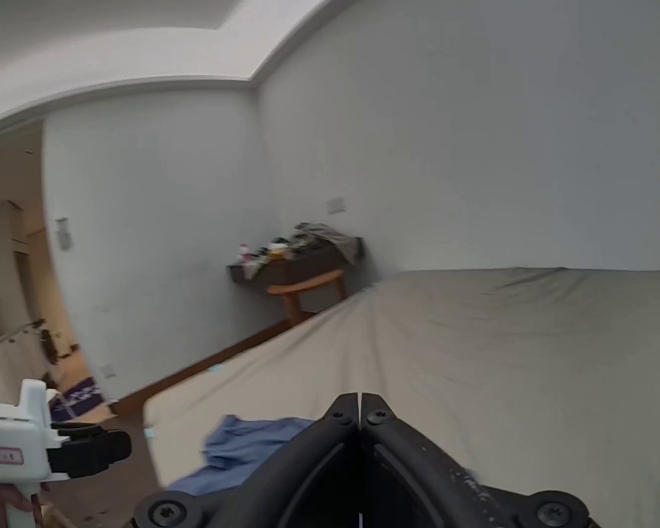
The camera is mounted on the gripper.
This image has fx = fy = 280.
The distance between the camera and the spot at column 157, row 235 comes out to one hundred eighty-nine centimetres.
The depth of the spot at column 276, row 264 is one hundred sixty-one centimetres.
From the lens, the spot at column 232, row 144 is about two hundred twenty-seven centimetres away.
Comparing the spot at column 307, row 159 and the spot at column 426, row 192, the more distant object is the spot at column 307, row 159.
The distance between the camera and the spot at column 137, row 122 comes out to one hundred seventy-three centimetres.
From the look of it, the spot at column 492, row 138 is one hundred six centimetres from the camera.
